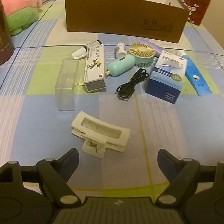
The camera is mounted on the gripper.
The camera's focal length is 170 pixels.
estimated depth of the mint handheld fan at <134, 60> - 14.0 inches
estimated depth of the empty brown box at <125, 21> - 16.3 inches
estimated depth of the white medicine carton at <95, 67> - 12.3 inches
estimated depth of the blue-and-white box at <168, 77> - 12.0 inches
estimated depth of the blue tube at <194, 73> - 14.5 inches
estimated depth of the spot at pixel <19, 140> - 9.8 inches
